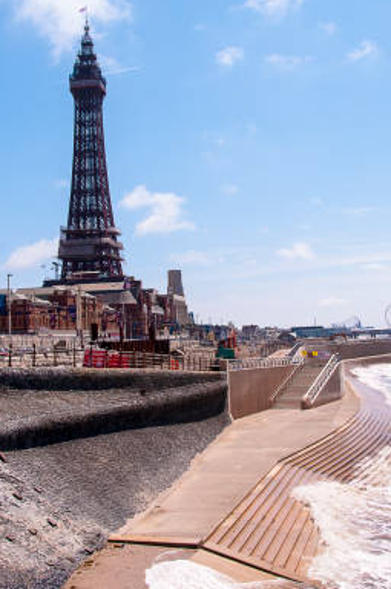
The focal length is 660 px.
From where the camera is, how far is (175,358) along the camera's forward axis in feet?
96.2

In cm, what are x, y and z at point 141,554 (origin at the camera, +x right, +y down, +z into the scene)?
(-101, 494, 1268)

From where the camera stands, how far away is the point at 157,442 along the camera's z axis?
1990cm

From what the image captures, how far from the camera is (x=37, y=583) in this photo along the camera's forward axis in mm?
10418

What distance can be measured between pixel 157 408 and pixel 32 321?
4590 cm

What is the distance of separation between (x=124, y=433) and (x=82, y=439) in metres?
2.40

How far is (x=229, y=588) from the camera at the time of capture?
11681 millimetres

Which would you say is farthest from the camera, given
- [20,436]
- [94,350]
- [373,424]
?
[373,424]

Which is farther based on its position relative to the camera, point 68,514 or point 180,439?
point 180,439

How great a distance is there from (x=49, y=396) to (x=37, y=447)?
1.82 metres

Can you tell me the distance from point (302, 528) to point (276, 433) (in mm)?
10717

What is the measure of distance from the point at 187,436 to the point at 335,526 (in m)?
7.28

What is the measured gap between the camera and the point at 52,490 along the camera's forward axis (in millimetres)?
13512

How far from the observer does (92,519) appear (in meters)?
13.7

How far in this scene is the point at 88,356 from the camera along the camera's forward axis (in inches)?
928

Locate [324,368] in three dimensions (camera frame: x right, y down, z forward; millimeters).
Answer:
(7482, 4357, 38290)

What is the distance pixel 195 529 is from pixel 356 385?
42.2 meters

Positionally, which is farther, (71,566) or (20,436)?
(20,436)

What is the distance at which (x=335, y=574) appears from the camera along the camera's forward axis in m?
13.1

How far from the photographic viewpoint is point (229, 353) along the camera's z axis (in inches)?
1464

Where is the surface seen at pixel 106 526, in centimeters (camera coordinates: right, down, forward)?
(-185, 485, 1392)

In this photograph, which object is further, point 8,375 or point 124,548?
point 8,375

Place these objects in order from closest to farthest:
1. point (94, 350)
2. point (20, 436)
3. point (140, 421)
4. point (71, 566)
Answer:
point (71, 566) < point (20, 436) < point (140, 421) < point (94, 350)
